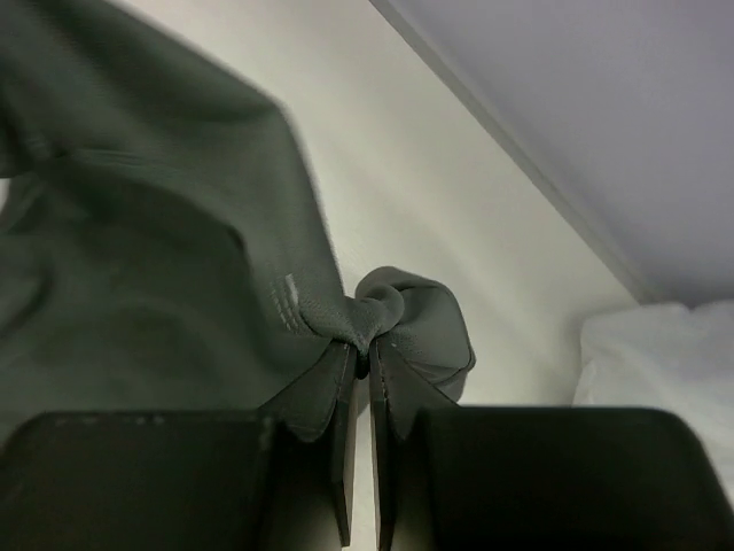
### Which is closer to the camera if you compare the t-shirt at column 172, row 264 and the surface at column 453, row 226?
That would be the t-shirt at column 172, row 264.

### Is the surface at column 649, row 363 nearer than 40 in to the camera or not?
Yes

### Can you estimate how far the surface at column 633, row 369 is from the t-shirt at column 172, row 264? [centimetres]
Just about 39.1 cm.

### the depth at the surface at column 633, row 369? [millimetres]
It's roughly 402 mm from the lens.

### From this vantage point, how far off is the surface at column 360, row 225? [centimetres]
Close to 50.0 cm.

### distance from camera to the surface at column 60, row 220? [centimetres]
I'd say 25.6 cm.

